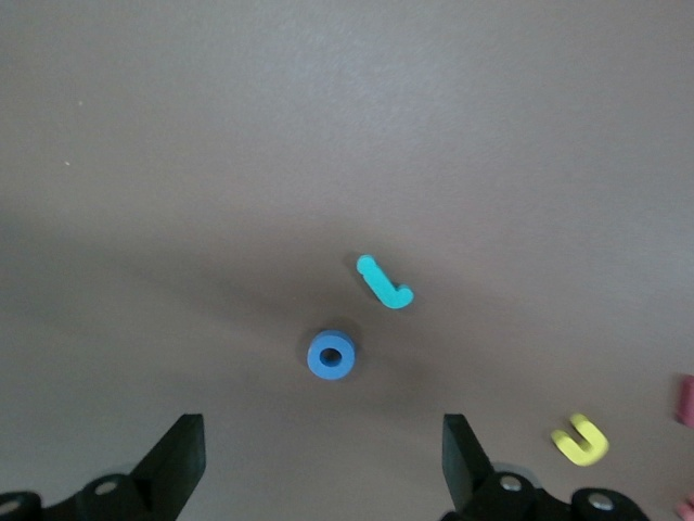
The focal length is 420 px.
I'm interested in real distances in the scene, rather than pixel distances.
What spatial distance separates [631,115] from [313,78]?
0.15m

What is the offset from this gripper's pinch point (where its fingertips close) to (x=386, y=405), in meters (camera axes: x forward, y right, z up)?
(0.067, 0.030, -0.015)

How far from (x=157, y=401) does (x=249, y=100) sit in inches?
6.51

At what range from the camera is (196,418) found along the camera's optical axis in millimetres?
146

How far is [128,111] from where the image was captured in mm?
197

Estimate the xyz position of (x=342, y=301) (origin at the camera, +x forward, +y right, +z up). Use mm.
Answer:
(218, -4, -19)

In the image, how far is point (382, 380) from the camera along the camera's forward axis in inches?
8.98

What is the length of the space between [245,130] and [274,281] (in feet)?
0.25

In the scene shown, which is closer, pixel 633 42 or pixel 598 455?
pixel 633 42

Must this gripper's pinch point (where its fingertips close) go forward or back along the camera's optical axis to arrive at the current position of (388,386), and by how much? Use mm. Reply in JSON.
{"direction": "forward", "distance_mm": 65}

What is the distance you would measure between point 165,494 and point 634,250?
0.23m

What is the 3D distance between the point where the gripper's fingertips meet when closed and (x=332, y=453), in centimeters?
8.5

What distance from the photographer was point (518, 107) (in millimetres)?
199

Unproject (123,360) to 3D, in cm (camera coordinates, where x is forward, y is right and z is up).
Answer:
(22.3, -12.1, -5.1)

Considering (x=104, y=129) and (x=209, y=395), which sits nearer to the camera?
(x=104, y=129)

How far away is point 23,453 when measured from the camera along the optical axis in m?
0.23

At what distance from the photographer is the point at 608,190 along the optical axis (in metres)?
0.21

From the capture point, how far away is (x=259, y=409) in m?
0.23

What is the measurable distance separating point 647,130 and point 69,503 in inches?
10.55

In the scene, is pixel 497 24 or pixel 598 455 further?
pixel 598 455

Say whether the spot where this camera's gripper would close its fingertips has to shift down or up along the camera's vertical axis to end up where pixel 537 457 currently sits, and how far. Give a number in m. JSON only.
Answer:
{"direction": "down", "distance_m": 0.048}

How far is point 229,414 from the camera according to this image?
0.757 ft

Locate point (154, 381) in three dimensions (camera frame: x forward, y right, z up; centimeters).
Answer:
(22.6, -10.6, -6.3)

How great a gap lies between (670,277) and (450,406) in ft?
0.44

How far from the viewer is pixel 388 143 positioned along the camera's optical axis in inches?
7.95
